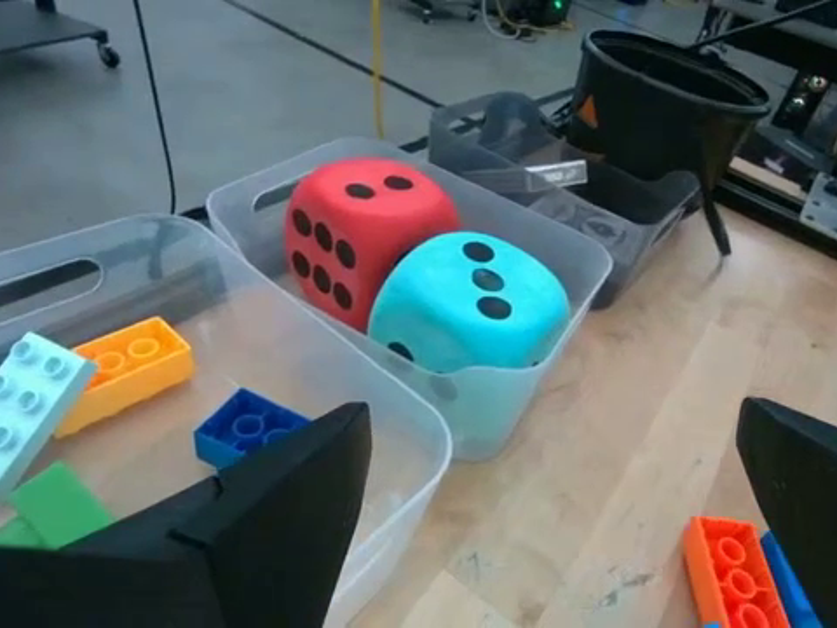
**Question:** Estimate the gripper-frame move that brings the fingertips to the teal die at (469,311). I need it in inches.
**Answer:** 1.0 inches left / 1.2 inches down / 6.0 inches forward

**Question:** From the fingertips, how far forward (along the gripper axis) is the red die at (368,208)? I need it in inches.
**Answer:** 8.3 inches

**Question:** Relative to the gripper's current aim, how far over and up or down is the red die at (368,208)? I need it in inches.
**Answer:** 3.2 inches left / 0.3 inches up

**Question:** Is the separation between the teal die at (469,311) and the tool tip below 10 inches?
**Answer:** Yes

